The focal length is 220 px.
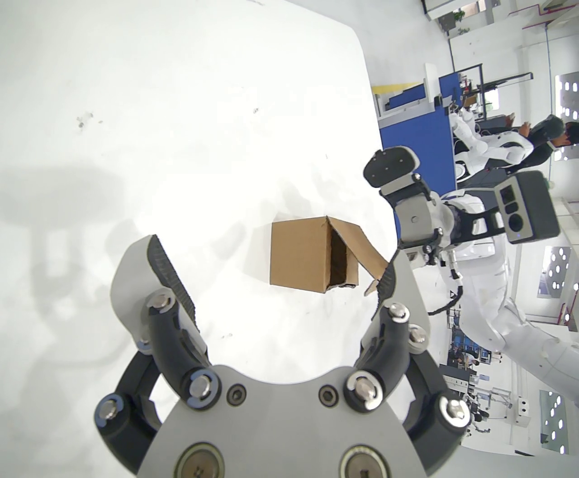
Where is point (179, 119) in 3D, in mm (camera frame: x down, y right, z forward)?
(-113, -92, 191)

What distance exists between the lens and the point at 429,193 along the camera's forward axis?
24.9cm

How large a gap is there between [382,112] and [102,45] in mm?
2979

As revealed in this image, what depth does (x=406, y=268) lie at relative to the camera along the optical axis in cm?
10.2

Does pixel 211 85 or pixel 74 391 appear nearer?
pixel 74 391

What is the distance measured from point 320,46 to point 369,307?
1.747ft

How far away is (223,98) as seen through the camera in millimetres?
223

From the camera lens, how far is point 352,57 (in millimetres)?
438

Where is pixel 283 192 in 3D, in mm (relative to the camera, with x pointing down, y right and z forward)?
(-70, 3, 294)

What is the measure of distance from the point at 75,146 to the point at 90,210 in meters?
0.044

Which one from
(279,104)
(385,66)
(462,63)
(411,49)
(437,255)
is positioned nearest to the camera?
(437,255)

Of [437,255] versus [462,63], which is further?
[462,63]

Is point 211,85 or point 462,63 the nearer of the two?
point 211,85

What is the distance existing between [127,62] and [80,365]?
0.229 m

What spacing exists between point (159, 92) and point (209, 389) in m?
0.224

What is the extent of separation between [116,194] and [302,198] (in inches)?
9.01

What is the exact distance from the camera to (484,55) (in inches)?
170.89

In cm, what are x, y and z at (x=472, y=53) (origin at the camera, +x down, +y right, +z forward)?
(-445.2, 443.5, 446.9)

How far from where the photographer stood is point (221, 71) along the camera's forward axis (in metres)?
0.220

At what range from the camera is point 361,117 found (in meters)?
0.469

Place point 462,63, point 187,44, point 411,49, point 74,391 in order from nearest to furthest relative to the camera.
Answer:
point 74,391, point 187,44, point 411,49, point 462,63

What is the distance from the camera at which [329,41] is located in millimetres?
373

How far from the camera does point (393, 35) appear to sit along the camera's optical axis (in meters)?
2.788
